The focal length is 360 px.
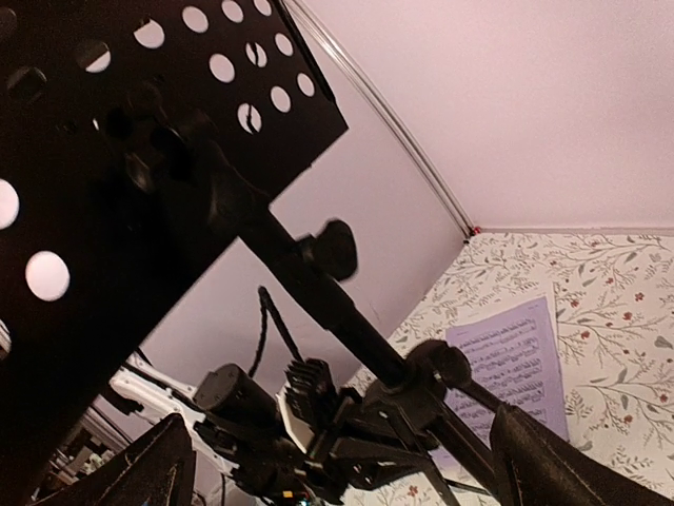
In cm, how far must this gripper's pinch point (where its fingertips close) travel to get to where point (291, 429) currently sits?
20.1

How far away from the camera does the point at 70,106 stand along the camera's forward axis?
129 millimetres

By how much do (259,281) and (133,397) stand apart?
1.326 ft

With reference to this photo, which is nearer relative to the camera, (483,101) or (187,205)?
(187,205)

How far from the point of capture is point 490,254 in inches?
31.44

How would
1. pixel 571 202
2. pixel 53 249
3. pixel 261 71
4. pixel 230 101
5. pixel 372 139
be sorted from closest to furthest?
pixel 53 249
pixel 230 101
pixel 261 71
pixel 571 202
pixel 372 139

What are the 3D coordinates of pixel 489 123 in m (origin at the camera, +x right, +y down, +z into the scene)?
(0.310, -0.261, 0.663)

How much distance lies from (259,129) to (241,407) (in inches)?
9.40

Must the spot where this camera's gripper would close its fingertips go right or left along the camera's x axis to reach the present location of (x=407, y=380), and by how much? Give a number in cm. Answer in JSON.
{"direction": "right", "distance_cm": 3.9}

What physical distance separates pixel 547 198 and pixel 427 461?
0.64m

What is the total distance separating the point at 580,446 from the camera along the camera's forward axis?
33.0 centimetres

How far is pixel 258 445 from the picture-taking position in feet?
1.07

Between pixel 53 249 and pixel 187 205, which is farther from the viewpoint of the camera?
pixel 187 205

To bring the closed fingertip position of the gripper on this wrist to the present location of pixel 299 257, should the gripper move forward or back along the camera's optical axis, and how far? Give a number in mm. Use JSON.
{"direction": "forward", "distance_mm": 67}

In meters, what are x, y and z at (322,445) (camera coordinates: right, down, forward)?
(-0.013, 0.160, 0.267)

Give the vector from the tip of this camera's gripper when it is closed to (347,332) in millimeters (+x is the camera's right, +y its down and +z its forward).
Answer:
(3, -10, 91)

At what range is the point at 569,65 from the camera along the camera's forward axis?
0.43 m

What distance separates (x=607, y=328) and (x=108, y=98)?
623 millimetres

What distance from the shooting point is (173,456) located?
0.271 feet

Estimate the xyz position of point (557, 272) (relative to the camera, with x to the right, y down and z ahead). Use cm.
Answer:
(41.5, 4.1, 59.3)

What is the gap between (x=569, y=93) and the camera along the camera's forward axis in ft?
1.54

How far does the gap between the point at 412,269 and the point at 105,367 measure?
0.85 m

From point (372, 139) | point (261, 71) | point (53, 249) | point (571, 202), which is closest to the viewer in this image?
point (53, 249)

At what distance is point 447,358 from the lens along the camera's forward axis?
20.4 centimetres

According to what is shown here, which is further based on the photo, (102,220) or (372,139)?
(372,139)

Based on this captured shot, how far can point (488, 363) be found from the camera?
0.56 metres

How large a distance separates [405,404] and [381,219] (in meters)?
0.72
